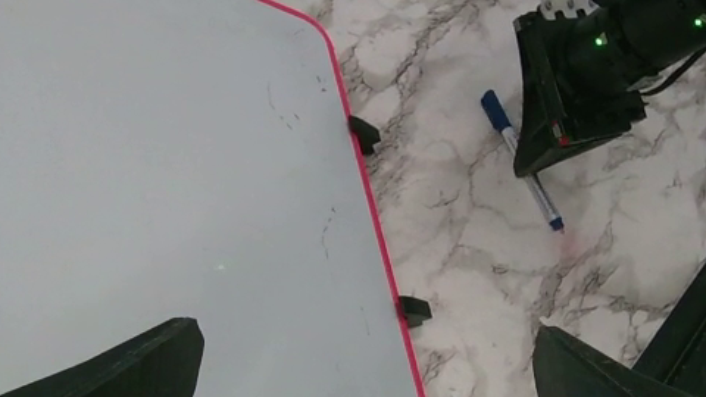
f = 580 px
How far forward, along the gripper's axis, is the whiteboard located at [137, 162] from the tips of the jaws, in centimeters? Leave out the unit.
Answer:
16.1
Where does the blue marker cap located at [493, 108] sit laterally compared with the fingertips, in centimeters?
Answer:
right by 10.2
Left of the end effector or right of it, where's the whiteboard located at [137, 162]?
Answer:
left
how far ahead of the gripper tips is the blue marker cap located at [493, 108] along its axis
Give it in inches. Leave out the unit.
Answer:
13.9
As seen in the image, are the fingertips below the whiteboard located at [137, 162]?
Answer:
yes
